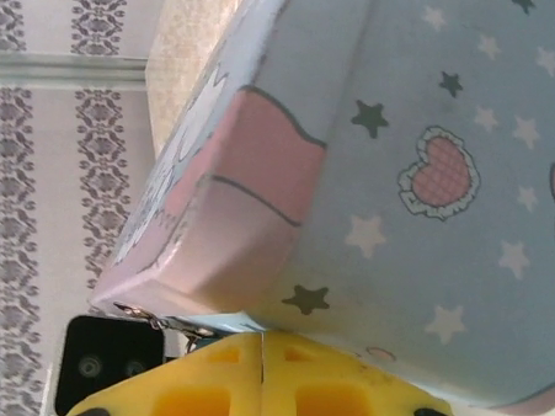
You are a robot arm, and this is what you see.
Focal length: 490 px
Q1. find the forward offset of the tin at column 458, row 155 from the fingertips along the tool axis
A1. 1.2cm

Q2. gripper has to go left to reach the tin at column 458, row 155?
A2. No

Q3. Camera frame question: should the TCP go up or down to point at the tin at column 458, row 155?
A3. Up

